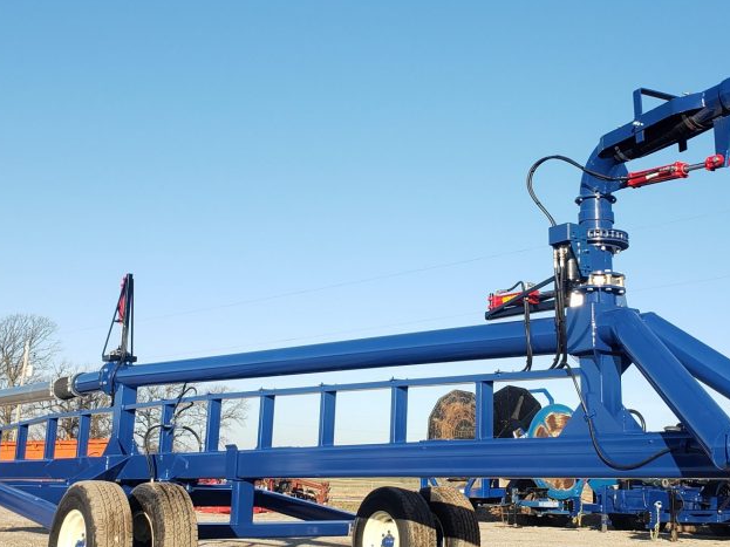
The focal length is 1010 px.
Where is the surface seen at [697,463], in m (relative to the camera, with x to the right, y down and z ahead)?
(1.97, 1.12, 5.87)

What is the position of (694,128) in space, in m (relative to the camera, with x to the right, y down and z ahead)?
(2.18, -0.96, 6.48)

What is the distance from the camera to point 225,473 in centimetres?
946

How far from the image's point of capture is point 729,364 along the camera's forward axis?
6.11 m

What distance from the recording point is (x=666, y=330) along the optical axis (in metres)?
6.43

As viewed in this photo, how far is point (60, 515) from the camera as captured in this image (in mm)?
8987

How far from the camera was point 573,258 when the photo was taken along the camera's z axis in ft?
22.9

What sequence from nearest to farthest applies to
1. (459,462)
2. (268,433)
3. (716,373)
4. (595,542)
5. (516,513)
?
1. (716,373)
2. (459,462)
3. (268,433)
4. (595,542)
5. (516,513)

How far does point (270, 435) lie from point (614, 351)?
376cm

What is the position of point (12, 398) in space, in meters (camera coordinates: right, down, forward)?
(-4.34, 1.54, 12.98)

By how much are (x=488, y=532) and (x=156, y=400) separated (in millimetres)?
11994

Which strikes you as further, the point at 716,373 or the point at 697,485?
the point at 697,485

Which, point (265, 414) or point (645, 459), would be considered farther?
point (265, 414)

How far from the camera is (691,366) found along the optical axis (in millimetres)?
6200

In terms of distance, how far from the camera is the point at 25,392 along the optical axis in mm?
12481

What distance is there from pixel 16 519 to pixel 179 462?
42.8 ft

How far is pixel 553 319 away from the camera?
275 inches

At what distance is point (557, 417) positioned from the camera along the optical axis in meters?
20.8

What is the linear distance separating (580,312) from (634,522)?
54.6 feet

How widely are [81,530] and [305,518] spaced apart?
3389 mm

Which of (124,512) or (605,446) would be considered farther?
(124,512)

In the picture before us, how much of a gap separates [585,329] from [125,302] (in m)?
6.23

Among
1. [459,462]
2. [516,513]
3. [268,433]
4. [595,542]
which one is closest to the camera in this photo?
[459,462]
